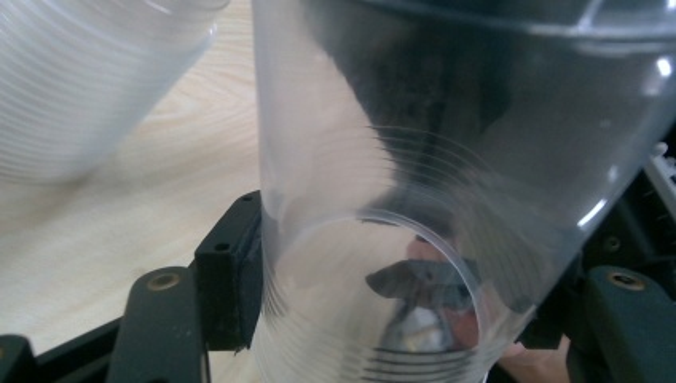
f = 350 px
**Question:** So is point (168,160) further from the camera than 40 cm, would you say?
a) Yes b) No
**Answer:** b

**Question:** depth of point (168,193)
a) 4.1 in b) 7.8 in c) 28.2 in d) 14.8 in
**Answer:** b

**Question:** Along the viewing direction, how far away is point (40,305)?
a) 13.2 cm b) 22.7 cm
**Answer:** a

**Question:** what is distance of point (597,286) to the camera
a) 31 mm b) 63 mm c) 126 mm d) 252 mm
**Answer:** b

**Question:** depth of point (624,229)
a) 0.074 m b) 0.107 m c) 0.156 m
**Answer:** c

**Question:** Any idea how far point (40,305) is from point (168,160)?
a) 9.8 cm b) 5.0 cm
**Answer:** a

